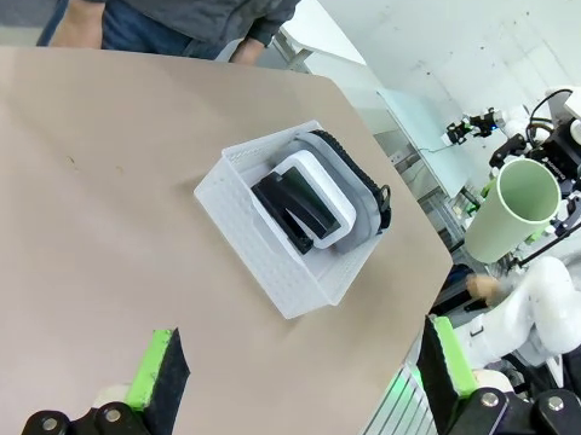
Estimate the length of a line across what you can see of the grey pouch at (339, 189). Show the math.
Real size ≈ 18.3 cm
Opposite edges: (301, 134), (373, 236)
Size in pixels = √((373 − 301)² + (236 − 134)²) = 125 px
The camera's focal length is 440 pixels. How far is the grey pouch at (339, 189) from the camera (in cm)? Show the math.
Depth = focal length × real size ÷ size in pixels = 440 × 18.3 ÷ 125 = 64.4 cm
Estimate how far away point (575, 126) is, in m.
0.454
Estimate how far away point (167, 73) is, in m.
0.622
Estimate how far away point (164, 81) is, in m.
0.603
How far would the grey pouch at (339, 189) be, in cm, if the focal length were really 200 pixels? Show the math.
Depth = focal length × real size ÷ size in pixels = 200 × 18.3 ÷ 125 = 29.3 cm
